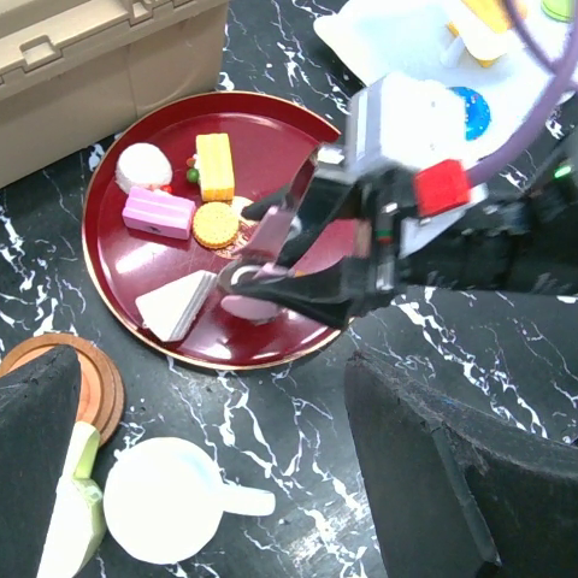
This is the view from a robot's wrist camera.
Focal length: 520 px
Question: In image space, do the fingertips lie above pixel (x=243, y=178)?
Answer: No.

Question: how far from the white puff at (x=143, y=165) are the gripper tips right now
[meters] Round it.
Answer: The white puff at (x=143, y=165) is located 0.41 meters from the end effector's fingertips.

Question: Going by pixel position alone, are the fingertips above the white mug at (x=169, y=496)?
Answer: Yes.

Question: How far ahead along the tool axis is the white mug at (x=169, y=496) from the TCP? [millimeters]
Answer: The approach depth from the fingertips to the white mug at (x=169, y=496) is about 48 millimeters.

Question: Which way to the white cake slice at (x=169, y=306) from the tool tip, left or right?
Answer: To grasp the white cake slice at (x=169, y=306), the jaws have to slide left.

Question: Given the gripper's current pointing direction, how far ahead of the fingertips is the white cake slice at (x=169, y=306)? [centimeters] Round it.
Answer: The approach-axis offset between the TCP and the white cake slice at (x=169, y=306) is 21 centimeters.

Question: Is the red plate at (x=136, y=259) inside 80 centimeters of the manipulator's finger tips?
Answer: yes

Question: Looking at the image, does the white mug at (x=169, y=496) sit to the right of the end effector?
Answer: no

